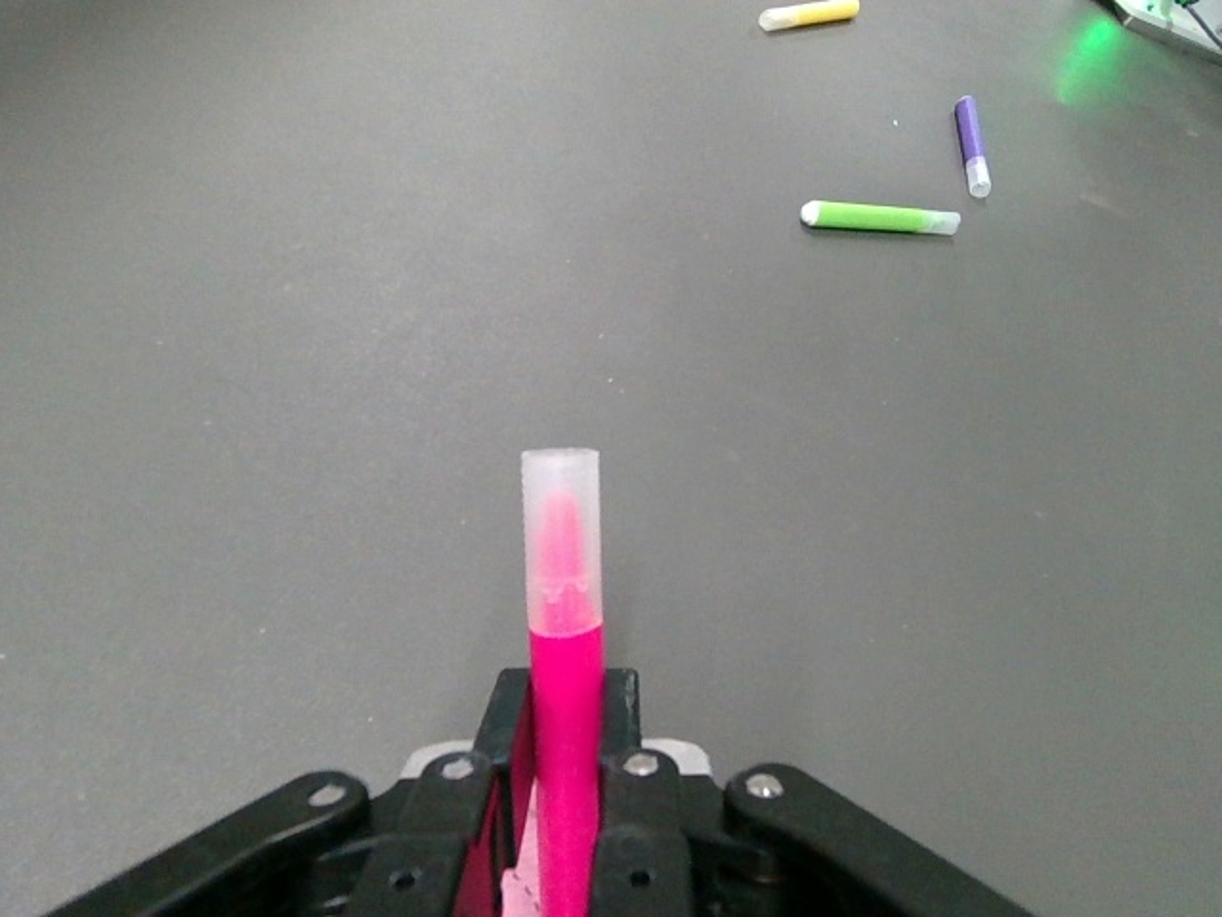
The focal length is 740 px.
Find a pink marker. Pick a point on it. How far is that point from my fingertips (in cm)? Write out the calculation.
Where the fingertips would meet: at (570, 746), depth ≈ 16.4 cm
Pink marker: at (558, 476), depth ≈ 14.5 cm
Forward = object depth - fingertip depth = 14.5 - 16.4 = -1.9 cm
Right of the fingertips ≈ -0.1 cm
Down from the fingertips ≈ -6.0 cm
Straight-line distance = sqrt(forward^2 + right^2 + down^2) = sqrt((-1.9)^2 + (-0.1)^2 + (-6.0)^2) = 6.3 cm
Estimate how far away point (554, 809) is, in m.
0.151
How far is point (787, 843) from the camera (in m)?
0.099
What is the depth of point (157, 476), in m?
0.280
